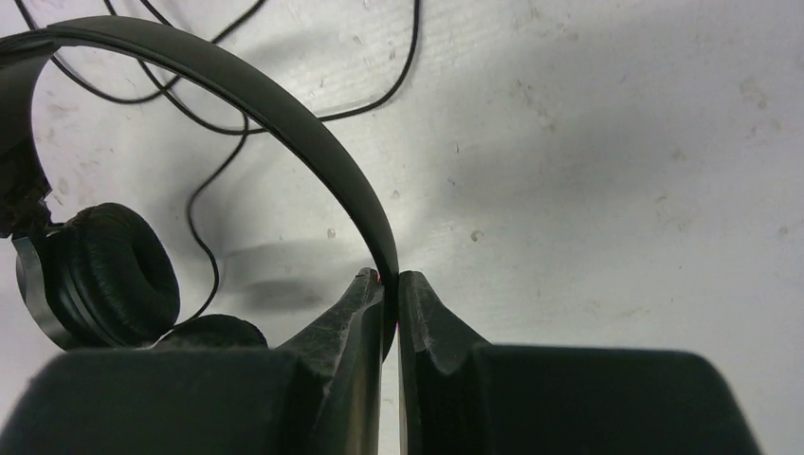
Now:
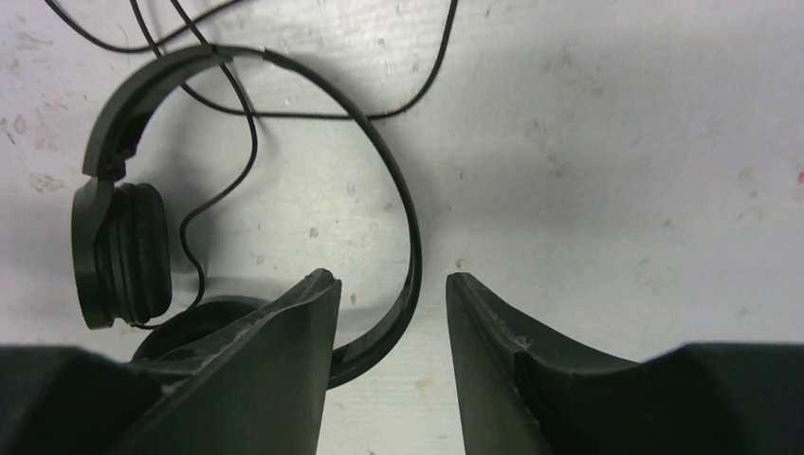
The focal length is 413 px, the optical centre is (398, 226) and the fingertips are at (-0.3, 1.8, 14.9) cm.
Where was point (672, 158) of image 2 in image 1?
[665, 86]
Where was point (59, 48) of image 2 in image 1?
[83, 112]
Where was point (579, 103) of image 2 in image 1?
[557, 53]
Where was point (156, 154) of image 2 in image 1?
[178, 187]
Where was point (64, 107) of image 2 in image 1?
[96, 163]
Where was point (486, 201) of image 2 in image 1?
[487, 170]
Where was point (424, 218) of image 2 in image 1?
[431, 199]
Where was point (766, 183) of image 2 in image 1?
[772, 90]
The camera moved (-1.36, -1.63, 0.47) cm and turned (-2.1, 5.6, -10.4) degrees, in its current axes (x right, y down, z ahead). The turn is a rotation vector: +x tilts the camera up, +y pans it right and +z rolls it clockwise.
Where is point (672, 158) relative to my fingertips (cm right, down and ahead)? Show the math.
In image 1: (665, 86)
Lens distortion: small
Without the rotation = (665, 86) rotated by (2.1, -5.6, 10.4) degrees = (634, 123)
Parallax in x = 634 - 672 = -38 px
Pixels from centre = 634 - 398 = 236 px
Depth = (focal length * move right - pixels from centre * move ahead) / parallax = (413 * (-1.36) - 236 * 0.47) / (-38) = (-561.68 - 110.92) / (-38) = -672.6 / (-38) = 17.7 cm
Right of the camera: about 11.9 cm
Down from the camera: about -3.0 cm
Offset = (right, down, depth) - fingertips = (11.9, -3.0, 17.7) - (-0.3, 1.8, 14.9) = (12.2, -4.8, 2.8) cm
If I closed now, would that point be between the fingertips? no
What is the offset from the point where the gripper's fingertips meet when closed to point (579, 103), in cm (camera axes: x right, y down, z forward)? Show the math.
In image 1: (557, 53)
Lens distortion: small
Without the rotation = (557, 53) rotated by (2.1, -5.6, 10.4) degrees = (543, 69)
Parallax in x = 543 - 579 = -36 px
Pixels from centre = 543 - 398 = 145 px
Depth = (focal length * move right - pixels from centre * move ahead) / parallax = (413 * (-1.36) - 145 * 0.47) / (-36) = (-561.68 - 68.15) / (-36) = -629.83 / (-36) = 17.5 cm
Right of the camera = (x - centre x) * depth / focal length = (579 - 398) * 17.5 / 413 = 7.7 cm
Down from the camera = (y - centre y) * depth / focal length = (103 - 226) * 17.5 / 413 = -5.2 cm
Offset = (right, down, depth) - fingertips = (7.7, -5.2, 17.5) - (-0.3, 1.8, 14.9) = (8.0, -7.0, 2.6) cm
If I closed now, would that point be between the fingertips? no
